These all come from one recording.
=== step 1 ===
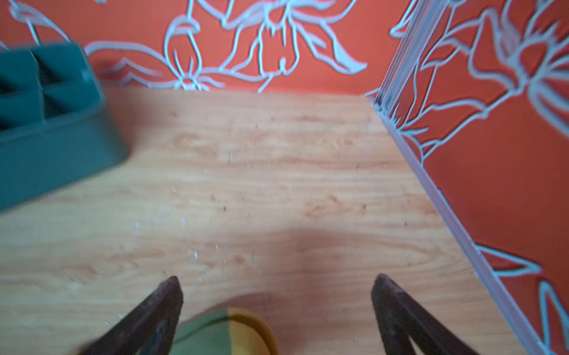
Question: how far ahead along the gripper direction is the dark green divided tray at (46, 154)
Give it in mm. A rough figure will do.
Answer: 140 mm

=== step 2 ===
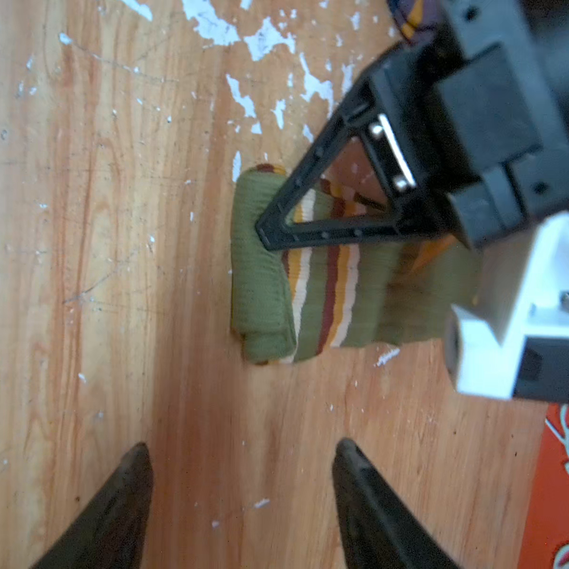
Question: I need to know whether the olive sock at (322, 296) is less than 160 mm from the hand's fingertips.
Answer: yes

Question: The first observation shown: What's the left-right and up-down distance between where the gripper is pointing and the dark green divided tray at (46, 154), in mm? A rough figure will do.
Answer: left 247 mm, up 6 mm

